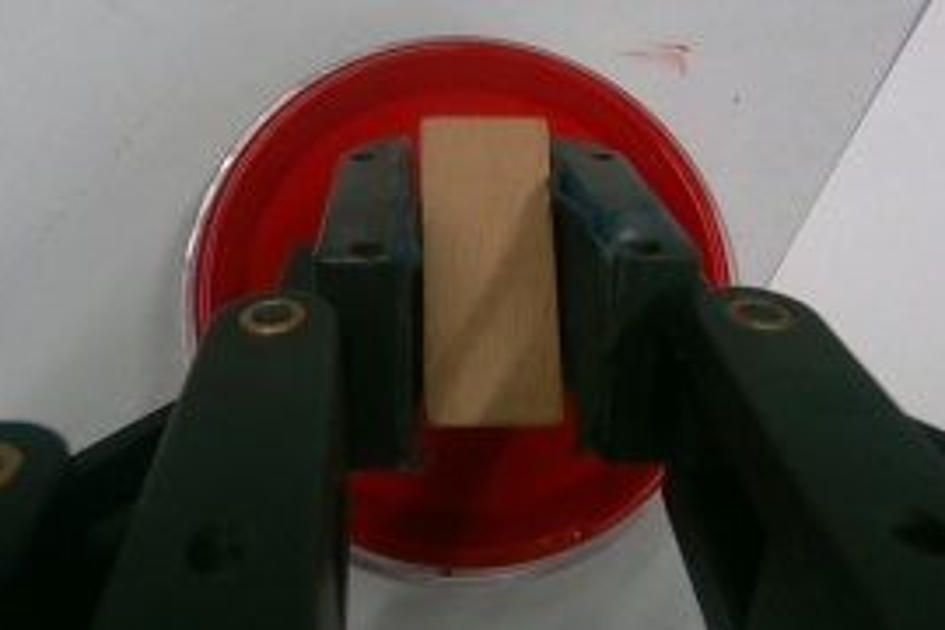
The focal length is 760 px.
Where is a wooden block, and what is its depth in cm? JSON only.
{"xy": [477, 386], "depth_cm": 7.8}
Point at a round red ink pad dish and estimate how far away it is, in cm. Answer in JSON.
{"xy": [512, 505], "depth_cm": 10.0}
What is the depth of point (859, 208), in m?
0.128
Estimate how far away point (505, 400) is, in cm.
7.8
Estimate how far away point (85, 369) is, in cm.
11.5
